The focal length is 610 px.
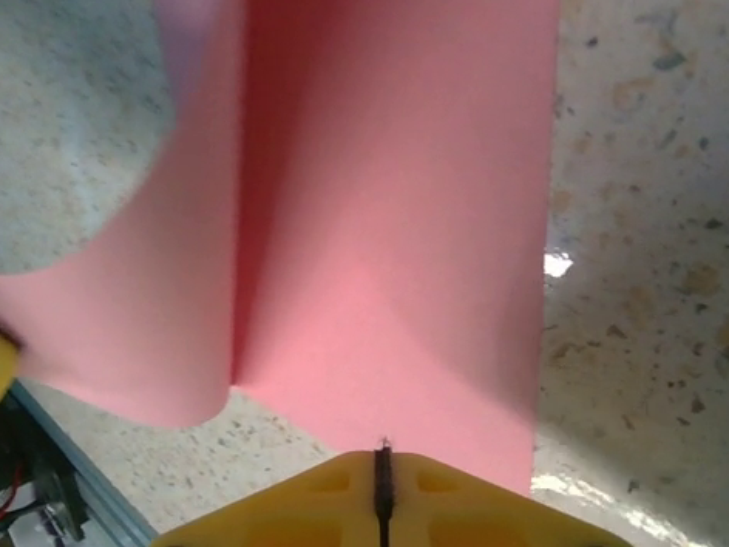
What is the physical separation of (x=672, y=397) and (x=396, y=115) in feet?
0.190

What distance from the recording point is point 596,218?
0.259 ft

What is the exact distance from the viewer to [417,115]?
0.094 metres

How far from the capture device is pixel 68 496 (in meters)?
0.383

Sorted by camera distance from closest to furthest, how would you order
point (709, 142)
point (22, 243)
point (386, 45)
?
1. point (709, 142)
2. point (386, 45)
3. point (22, 243)

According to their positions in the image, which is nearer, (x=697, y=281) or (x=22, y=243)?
(x=697, y=281)

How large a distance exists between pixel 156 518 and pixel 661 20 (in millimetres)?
290

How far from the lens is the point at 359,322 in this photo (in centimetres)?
12.3

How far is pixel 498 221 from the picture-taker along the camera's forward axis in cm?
9.0

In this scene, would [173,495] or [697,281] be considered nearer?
[697,281]

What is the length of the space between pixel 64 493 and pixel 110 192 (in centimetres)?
27.5

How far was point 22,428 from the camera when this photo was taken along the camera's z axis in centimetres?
41.5

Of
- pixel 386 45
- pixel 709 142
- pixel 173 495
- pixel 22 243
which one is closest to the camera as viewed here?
pixel 709 142

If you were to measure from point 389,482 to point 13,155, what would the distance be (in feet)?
0.764

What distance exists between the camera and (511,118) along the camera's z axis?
0.082 m

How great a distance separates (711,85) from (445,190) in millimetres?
41

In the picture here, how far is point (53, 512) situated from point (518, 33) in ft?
1.525

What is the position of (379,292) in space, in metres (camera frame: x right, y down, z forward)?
(0.003, 0.004, 0.115)

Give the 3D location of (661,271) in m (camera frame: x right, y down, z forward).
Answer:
(0.038, 0.000, 0.075)

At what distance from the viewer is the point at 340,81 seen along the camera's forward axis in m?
0.102

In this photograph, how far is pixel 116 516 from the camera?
0.342 meters

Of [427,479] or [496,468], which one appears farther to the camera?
[496,468]

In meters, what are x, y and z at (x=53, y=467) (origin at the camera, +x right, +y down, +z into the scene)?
(-0.194, 0.121, 0.380)
